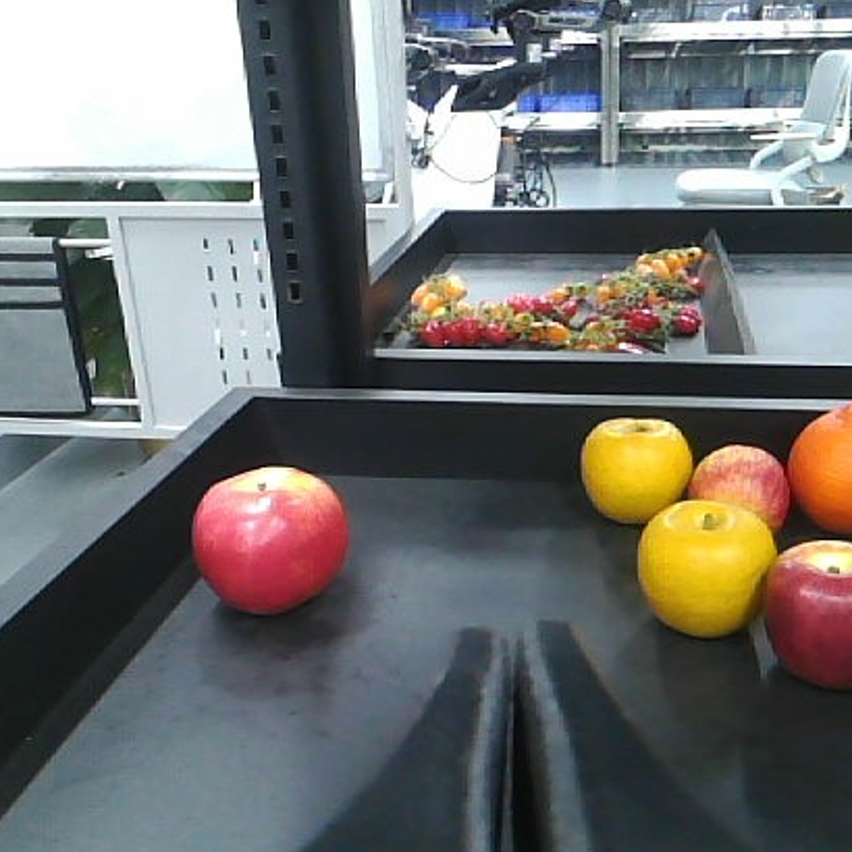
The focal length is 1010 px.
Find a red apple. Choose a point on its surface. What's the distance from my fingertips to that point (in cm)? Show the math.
Where the fingertips would meet: pixel (509, 705), depth: about 12.0 cm
Red apple: pixel (747, 476), depth: about 70.8 cm
Ahead = object depth - fingertip depth = 70.8 - 12.0 = 58.8 cm
Right of the fingertips: about 16.6 cm
Down from the fingertips: about -1.3 cm
Straight-line distance = sqrt(ahead^2 + right^2 + down^2) = sqrt(58.8^2 + 16.6^2 + (-1.3)^2) = 61.1 cm
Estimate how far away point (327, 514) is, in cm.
64.5
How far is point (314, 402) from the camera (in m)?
0.85
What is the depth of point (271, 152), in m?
0.81
